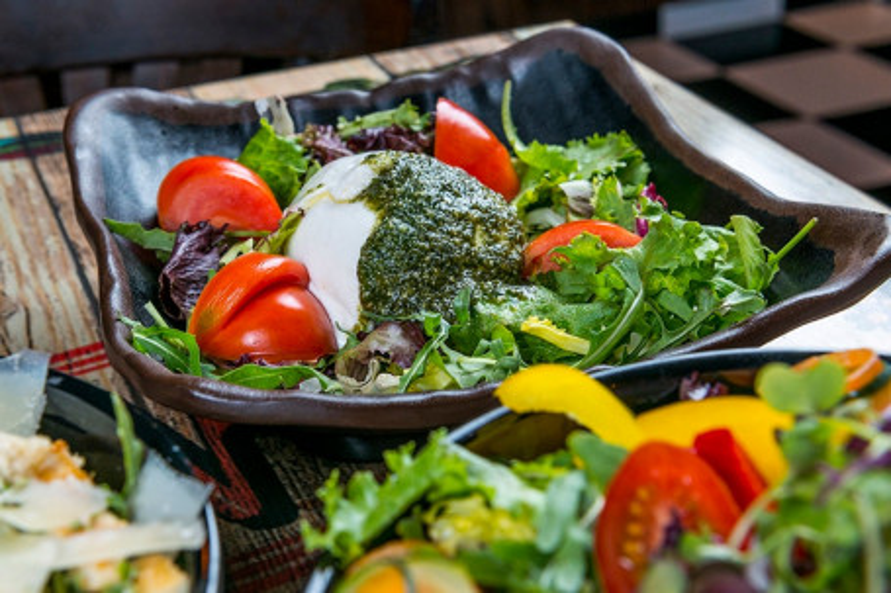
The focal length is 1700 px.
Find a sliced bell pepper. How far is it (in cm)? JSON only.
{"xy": [729, 417], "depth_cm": 43.3}
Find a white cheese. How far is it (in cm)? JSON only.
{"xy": [335, 237], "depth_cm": 62.1}
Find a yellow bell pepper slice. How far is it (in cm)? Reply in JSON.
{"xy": [572, 402], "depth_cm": 43.7}
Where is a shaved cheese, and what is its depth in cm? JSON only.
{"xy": [167, 494], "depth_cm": 43.8}
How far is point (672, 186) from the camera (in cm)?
69.2
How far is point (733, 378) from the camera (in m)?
0.454
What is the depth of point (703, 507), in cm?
39.4
